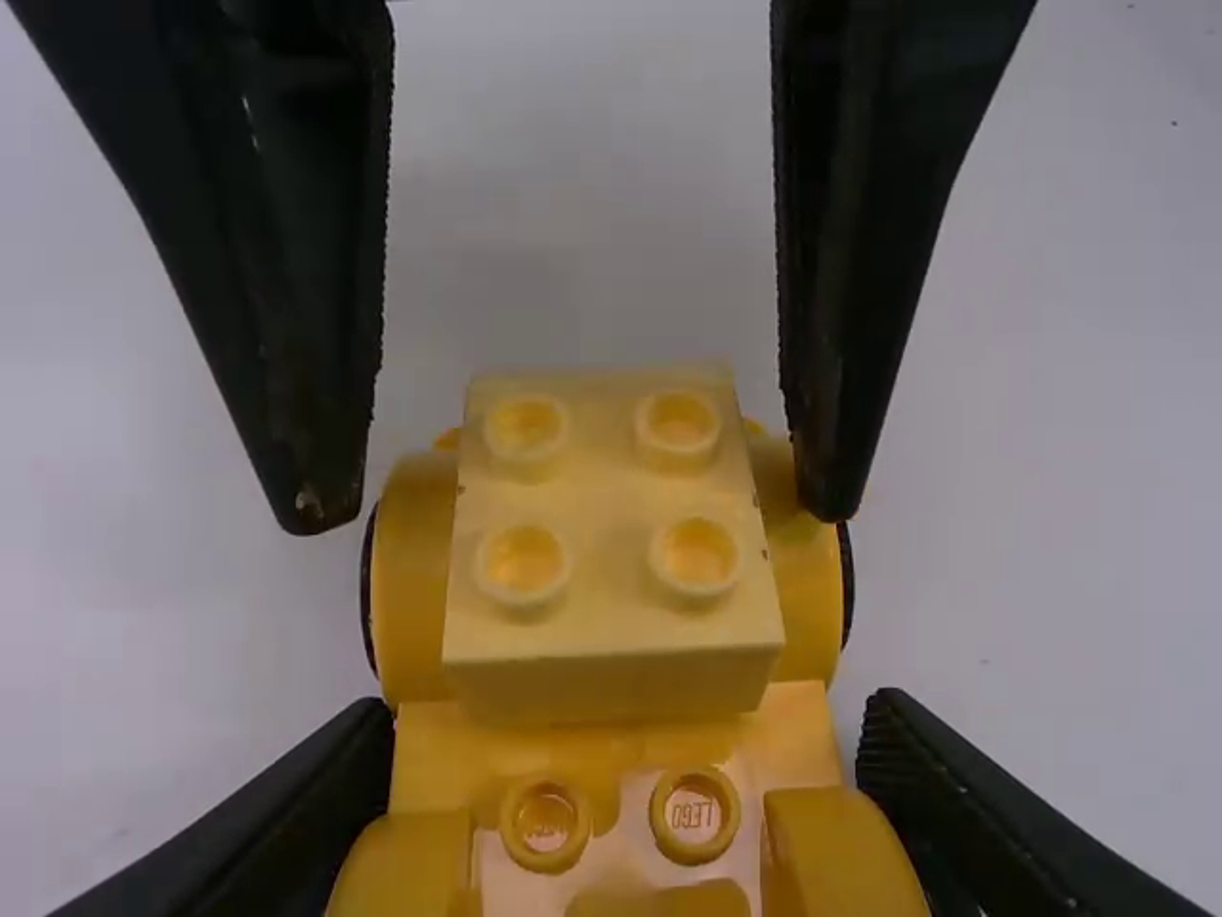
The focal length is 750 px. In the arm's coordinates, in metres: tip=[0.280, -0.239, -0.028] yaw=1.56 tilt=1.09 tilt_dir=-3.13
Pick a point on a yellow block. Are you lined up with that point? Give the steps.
Yellow block: at (613, 591)
Where the gripper would land if lowered vertically: (631, 736)
Error right in the picture: about 0.000 m
Error up in the picture: about 0.004 m
Picture right, in the arm's axes = (cos(yaw), sin(yaw)) = (cos(1.56), sin(1.56)) = (0.011, 1.000)
Picture up, in the arm's axes = (-sin(yaw), cos(yaw)) = (-1.000, 0.011)
Move = error right * picture right + error up * picture up = 0.000 * (0.011, 1.000) + 0.004 * (-1.000, 0.011) = (-0.004, 0.000) m
New position = tip + move = (0.280, -0.239) + (-0.004, 0.000) = (0.276, -0.239) m
Distance to move = sqrt((-0.004)^2 + 0.000^2) = 0.004 m
Lined up (within 0.02 m)? 0.004 < 0.02, so yes
